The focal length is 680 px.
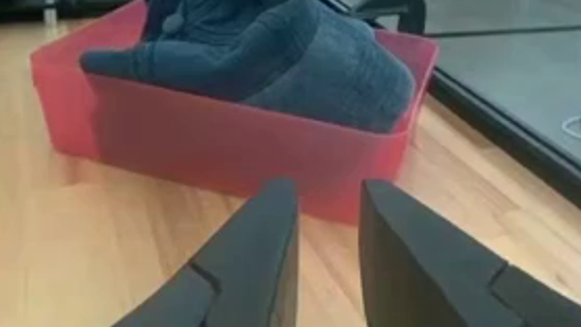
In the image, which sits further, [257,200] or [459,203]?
[459,203]

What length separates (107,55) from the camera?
41.3 cm

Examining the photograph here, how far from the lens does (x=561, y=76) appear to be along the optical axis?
2.853 m

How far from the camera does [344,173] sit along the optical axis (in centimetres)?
39.8

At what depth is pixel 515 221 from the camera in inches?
17.16

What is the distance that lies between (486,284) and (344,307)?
0.289 m

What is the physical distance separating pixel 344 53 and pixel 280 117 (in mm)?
74

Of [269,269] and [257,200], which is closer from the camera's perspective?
[269,269]

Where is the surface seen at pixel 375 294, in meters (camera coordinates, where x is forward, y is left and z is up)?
(0.096, -0.012, -0.018)

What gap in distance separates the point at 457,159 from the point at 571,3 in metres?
3.736

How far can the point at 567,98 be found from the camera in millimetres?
2633

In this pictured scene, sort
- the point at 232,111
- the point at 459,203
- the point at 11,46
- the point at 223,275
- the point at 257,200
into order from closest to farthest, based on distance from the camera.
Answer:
the point at 223,275 < the point at 257,200 < the point at 232,111 < the point at 459,203 < the point at 11,46

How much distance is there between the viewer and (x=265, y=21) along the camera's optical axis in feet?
1.359

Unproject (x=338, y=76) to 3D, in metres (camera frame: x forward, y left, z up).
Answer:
(0.421, -0.030, 0.055)

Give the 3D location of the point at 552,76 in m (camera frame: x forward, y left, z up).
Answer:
(2.846, -1.107, 0.372)

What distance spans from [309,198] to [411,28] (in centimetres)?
38.8

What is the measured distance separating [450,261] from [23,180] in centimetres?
40.1

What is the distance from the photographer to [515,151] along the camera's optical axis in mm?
507

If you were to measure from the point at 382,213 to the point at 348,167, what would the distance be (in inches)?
11.95

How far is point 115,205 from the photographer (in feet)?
1.366

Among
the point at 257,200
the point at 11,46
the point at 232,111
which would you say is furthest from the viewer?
the point at 11,46

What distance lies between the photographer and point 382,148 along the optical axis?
0.382 metres

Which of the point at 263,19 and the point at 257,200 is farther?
the point at 263,19
